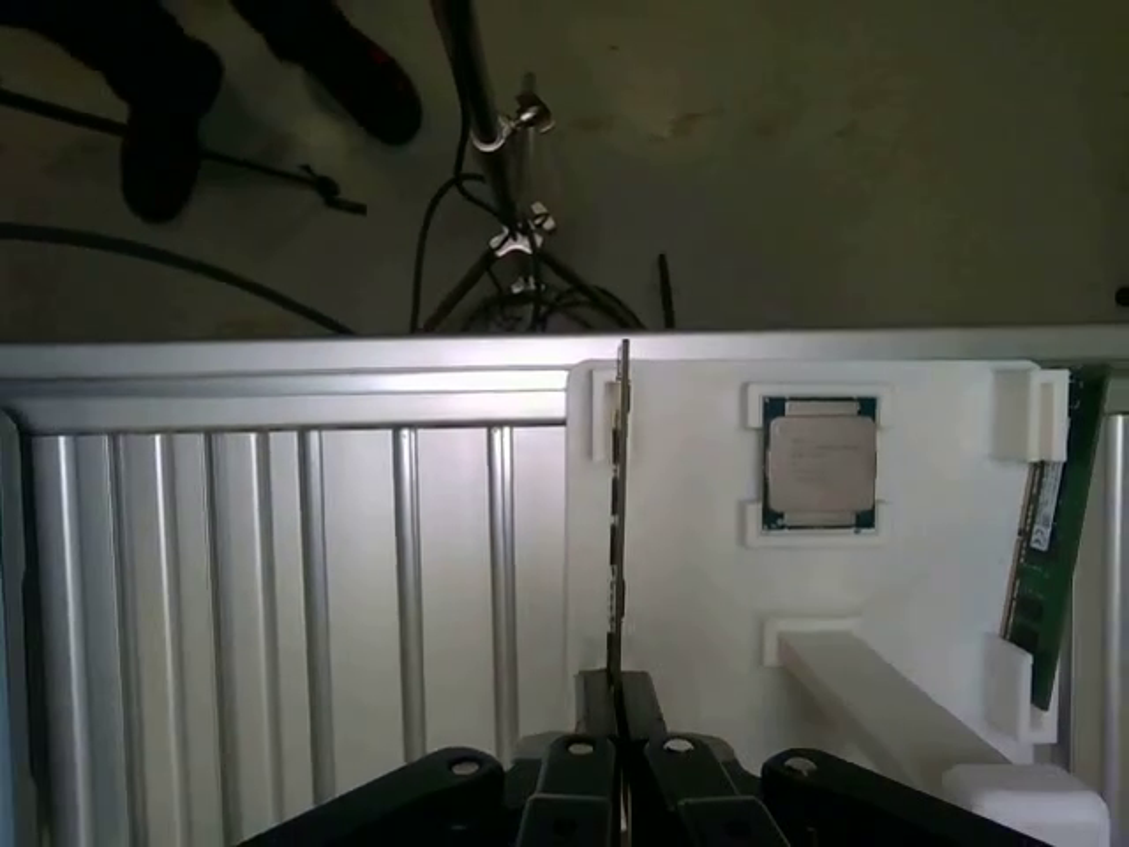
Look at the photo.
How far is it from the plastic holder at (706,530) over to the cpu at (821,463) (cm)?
About 5.1cm apart.

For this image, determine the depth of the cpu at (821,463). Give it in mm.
It's 266mm away.

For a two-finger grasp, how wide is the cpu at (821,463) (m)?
Just about 0.044m.

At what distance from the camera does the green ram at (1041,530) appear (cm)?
Depth: 27.0cm.

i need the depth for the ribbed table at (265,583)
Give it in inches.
The depth is 11.3in.

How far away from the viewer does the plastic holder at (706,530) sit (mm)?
Roughly 278mm from the viewpoint.

